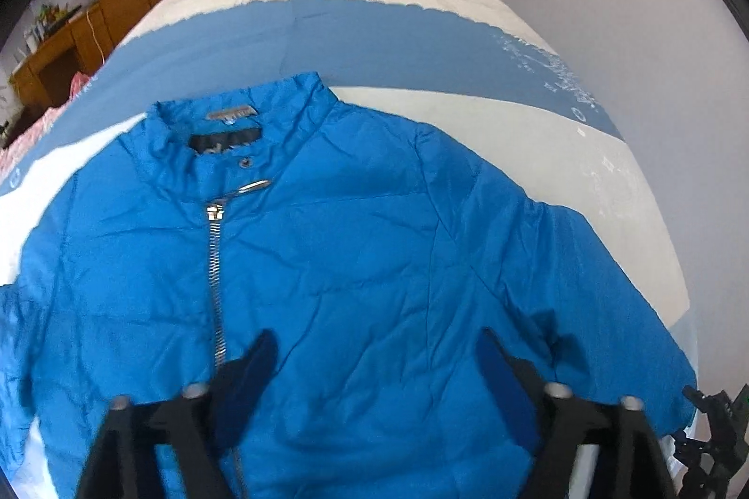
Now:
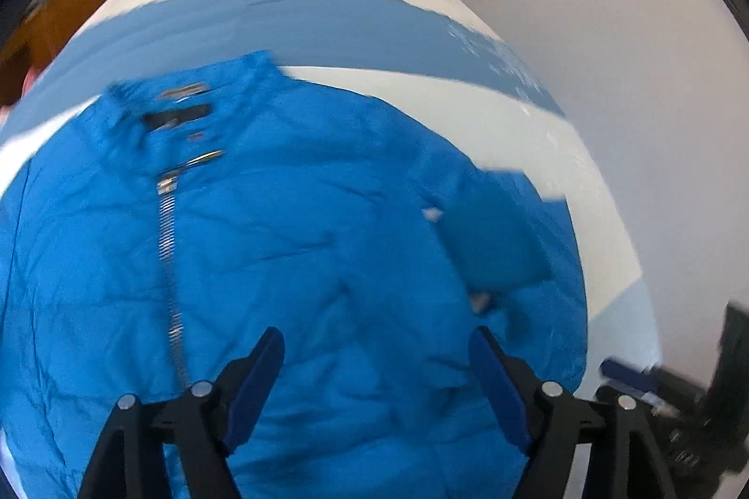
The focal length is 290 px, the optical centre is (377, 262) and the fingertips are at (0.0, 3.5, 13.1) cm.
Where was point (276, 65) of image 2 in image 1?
[327, 86]
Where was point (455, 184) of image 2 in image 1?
[509, 218]
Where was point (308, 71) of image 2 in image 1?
[359, 93]
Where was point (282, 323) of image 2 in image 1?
[324, 358]
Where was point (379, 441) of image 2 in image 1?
[406, 475]
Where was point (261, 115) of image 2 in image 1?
[311, 142]
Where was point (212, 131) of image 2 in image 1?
[261, 158]
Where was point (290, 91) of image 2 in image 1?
[341, 116]
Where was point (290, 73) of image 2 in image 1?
[341, 96]
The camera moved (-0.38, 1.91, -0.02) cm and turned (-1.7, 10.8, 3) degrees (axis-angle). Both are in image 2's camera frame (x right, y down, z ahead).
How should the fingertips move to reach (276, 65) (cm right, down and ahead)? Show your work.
In image 1: (327, 86)
Lens distortion: too large to triangulate
Depth ≈ 21.6 cm
Right of the camera ≈ -9.6 cm
Down from the camera ≈ -18.7 cm
From the fingertips = (right, down, depth) - fingertips = (-9.6, -18.7, 21.6) - (0.0, 3.5, 13.1) = (-9.6, -22.2, 8.5) cm
Would the fingertips close on that exact spot? no
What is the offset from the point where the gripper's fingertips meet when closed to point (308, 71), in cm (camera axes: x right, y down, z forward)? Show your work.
In image 1: (359, 93)
Lens distortion: too large to triangulate
Depth ≈ 23.9 cm
Right of the camera ≈ -6.9 cm
Down from the camera ≈ -19.2 cm
From the fingertips = (right, down, depth) - fingertips = (-6.9, -19.2, 23.9) - (0.0, 3.5, 13.1) = (-6.9, -22.7, 10.8) cm
Would the fingertips close on that exact spot? no
